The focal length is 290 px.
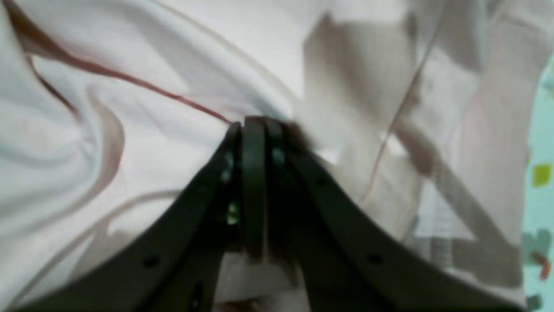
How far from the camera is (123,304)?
4.6 cm

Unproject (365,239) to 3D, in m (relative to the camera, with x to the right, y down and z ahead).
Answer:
(0.019, 0.018, 0.064)

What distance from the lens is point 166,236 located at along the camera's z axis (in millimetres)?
64

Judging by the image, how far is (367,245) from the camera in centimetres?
6.2

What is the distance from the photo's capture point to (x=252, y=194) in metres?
0.09

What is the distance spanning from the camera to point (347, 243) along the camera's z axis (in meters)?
0.06

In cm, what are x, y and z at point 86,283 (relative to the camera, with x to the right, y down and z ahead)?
(-3.5, 2.3, 5.1)

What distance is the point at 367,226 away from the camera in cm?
6.7

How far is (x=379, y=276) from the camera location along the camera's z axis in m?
0.05

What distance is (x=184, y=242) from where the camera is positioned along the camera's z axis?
62 millimetres

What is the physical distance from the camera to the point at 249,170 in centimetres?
8.9

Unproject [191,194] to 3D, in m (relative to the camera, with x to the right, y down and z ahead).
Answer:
(-0.023, 0.010, 0.077)

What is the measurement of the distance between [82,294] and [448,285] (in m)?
0.06
